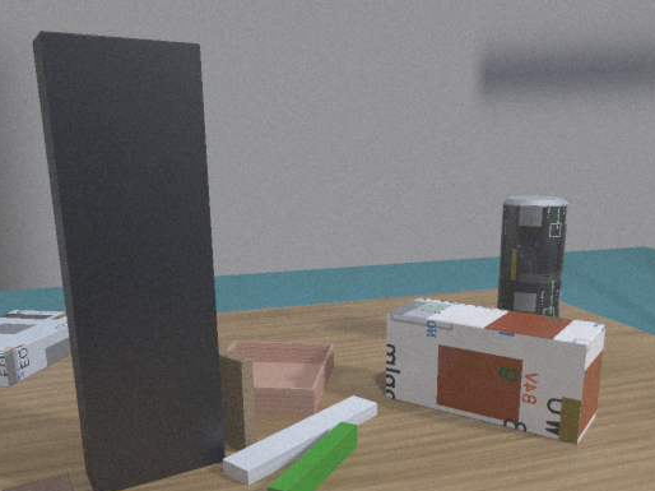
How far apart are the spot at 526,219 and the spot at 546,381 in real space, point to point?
17 centimeters

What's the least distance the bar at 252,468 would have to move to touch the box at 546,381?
3 centimeters

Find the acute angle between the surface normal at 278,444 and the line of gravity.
0°

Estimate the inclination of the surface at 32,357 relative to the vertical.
0°

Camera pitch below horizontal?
9°

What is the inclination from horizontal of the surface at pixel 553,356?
90°

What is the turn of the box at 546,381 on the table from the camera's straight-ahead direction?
54°

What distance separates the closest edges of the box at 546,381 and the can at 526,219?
9 centimeters

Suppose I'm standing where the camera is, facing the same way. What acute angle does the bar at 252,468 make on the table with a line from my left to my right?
49°

